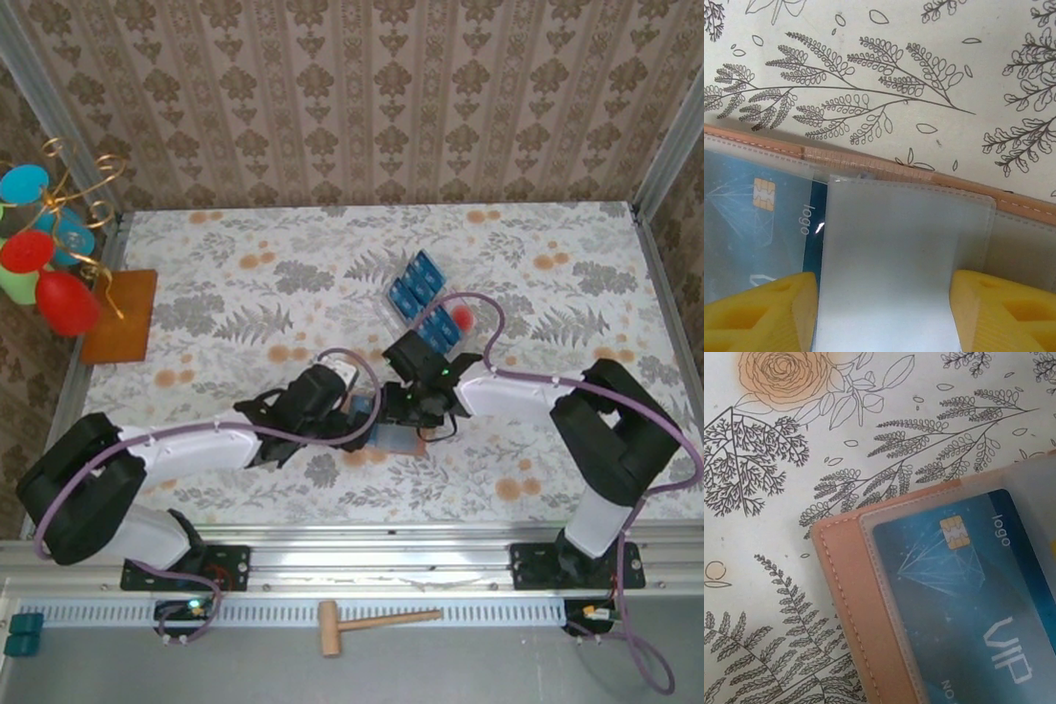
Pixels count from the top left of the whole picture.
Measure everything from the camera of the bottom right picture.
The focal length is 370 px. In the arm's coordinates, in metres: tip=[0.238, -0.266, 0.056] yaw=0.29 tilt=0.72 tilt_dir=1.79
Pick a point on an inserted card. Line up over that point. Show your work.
Inserted card: pixel (979, 612)
Spot straight below the gripper: (879, 664)
Error right in the image ≈ 0.034 m
Error up in the image ≈ 0.016 m
Image right, in the arm's axes = (cos(yaw), sin(yaw)) = (cos(0.29), sin(0.29)) = (0.958, 0.286)
Image up, in the arm's axes = (-sin(yaw), cos(yaw)) = (-0.286, 0.958)
Move = error right * image right + error up * image up = 0.034 * (0.958, 0.286) + 0.016 * (-0.286, 0.958) = (0.028, 0.025) m
New position = tip + move = (0.238, -0.266) + (0.028, 0.025) = (0.266, -0.241) m
Length of the move = sqrt(0.028^2 + 0.025^2) = 0.038 m
Already lined up (within 0.02 m)? 0.038 >= 0.02, so no
